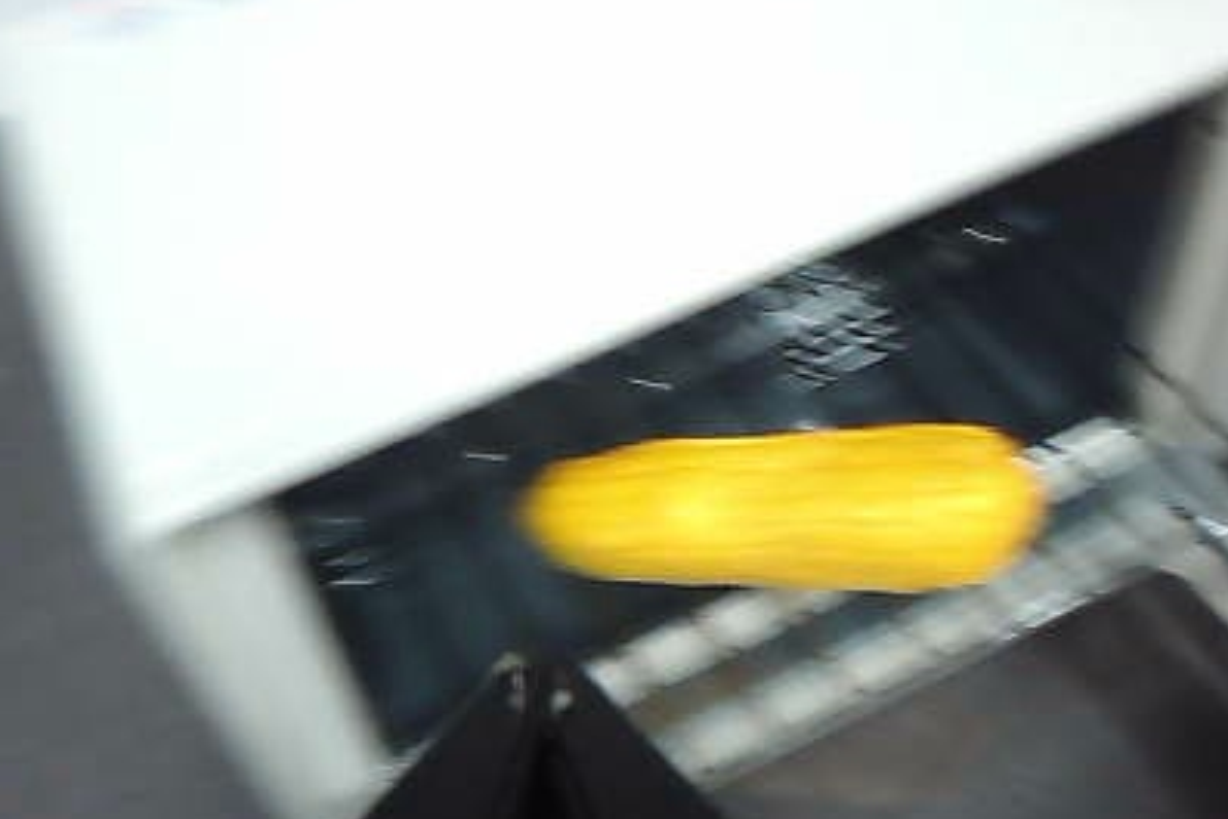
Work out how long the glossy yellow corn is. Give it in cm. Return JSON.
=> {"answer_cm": 13.4}
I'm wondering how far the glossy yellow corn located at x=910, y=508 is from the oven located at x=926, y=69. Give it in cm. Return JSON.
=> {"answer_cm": 10.5}
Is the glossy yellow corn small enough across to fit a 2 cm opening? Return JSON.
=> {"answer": false}
